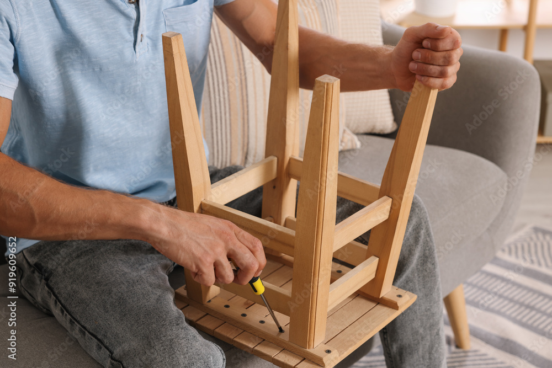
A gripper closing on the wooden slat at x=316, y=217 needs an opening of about 0.05 meters.
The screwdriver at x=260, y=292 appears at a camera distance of 1.22 meters.
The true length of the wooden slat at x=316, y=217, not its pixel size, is 0.36 meters.
